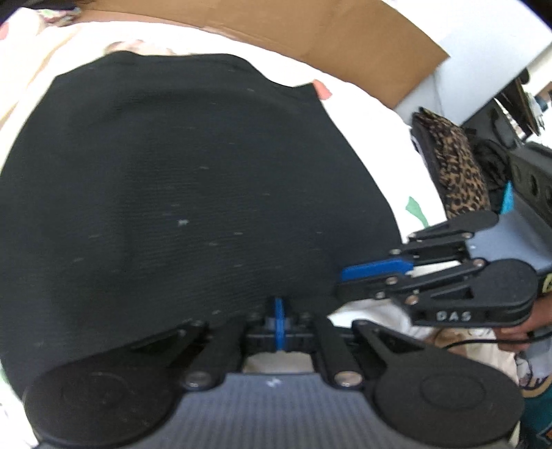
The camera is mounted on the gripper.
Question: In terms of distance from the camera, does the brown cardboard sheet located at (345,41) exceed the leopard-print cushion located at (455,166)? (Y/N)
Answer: Y

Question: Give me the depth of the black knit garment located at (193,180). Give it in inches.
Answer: Depth: 5.8 inches.

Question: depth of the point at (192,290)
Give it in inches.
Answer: Roughly 5.1 inches.

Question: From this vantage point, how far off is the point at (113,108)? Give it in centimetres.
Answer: The depth is 13.4 centimetres.

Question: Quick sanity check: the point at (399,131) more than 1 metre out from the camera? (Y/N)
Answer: N

